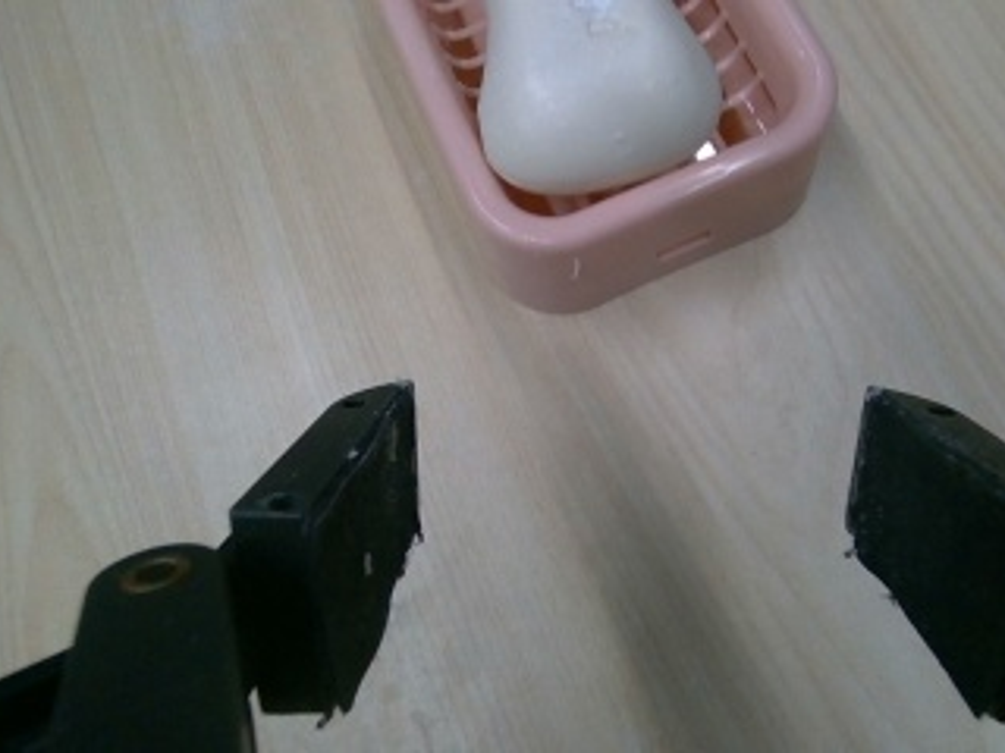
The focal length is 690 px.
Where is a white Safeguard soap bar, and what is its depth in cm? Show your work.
Position in the image: (598, 86)
Edge pixels: (482, 97), (720, 97)
Apparent size = 720 − 482 = 238 px
True size ≈ 4.9 cm
Depth = focal length × true size ÷ apparent size = 690 × 4.9 ÷ 238 = 14.2 cm
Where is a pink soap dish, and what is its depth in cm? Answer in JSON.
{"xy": [585, 246], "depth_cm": 14.3}
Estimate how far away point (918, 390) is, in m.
0.159
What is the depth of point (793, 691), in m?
0.145
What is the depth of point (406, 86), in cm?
19.2
